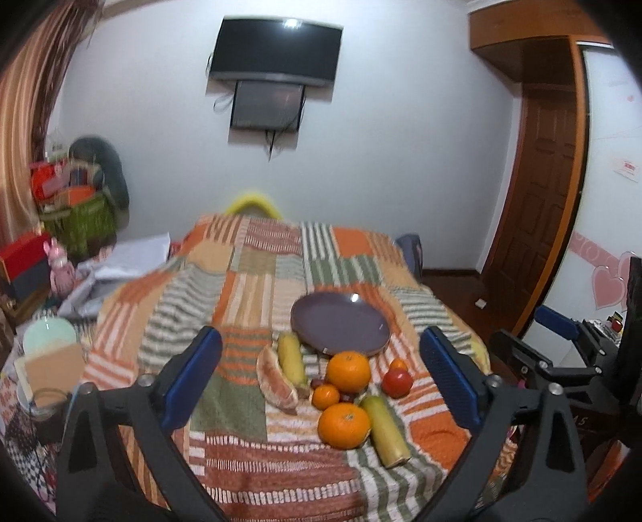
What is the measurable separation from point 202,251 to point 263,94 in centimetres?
103.7

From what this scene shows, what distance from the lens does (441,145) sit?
1527 millimetres

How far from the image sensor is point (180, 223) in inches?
55.54

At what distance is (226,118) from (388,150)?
3.422 feet

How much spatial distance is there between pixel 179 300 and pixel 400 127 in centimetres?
160.2

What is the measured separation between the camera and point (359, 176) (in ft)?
5.015

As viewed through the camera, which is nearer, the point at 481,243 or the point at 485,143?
the point at 485,143

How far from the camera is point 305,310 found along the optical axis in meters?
0.478

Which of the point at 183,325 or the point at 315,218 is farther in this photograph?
the point at 315,218

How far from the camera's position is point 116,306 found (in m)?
0.334

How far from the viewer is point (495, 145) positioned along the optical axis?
159.5 centimetres

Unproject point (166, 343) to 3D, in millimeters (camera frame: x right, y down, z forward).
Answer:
(-256, 139, 333)

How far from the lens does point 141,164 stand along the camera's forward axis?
117.0cm

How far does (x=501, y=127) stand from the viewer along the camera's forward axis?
1520 mm

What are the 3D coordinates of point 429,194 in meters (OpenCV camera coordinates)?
(0.806, -0.487, 1.688)

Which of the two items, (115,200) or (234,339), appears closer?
(234,339)

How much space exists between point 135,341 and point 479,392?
0.445m
